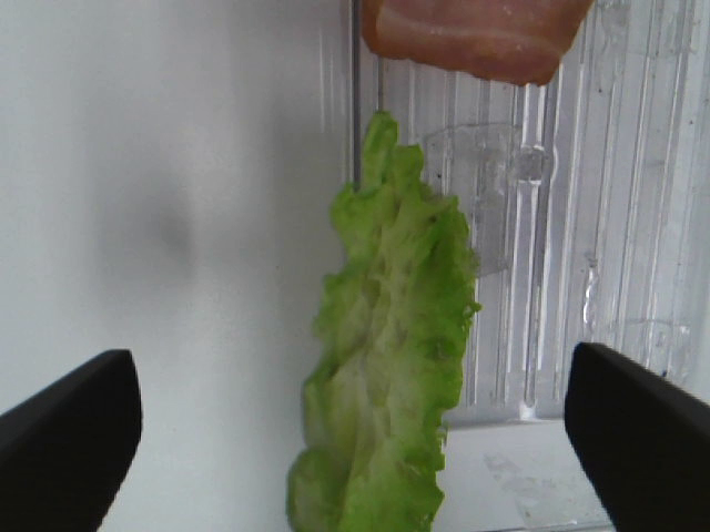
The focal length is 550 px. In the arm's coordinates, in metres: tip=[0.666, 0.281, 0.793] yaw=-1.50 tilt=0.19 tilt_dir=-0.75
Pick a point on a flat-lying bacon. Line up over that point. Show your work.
Flat-lying bacon: pixel (514, 41)
Where the gripper would land: (349, 376)
Offset right in the picture ≈ 0.056 m
Offset up in the picture ≈ 0.080 m
Picture right, in the arm's axes = (cos(yaw), sin(yaw)) = (cos(-1.50), sin(-1.50)) = (0.071, -0.997)
Picture up, in the arm's axes = (-sin(yaw), cos(yaw)) = (0.997, 0.071)
Move = offset right × picture right + offset up × picture up = 0.056 × (0.071, -0.997) + 0.080 × (0.997, 0.071) = (0.084, -0.050) m
New position = tip + move = (0.666, 0.281) + (0.084, -0.050) = (0.750, 0.231) m
Distance to move = √(0.084² + (-0.050)²) = 0.098 m
Lined up already (within 0.02 m)? 0.098 ≥ 0.02, so no
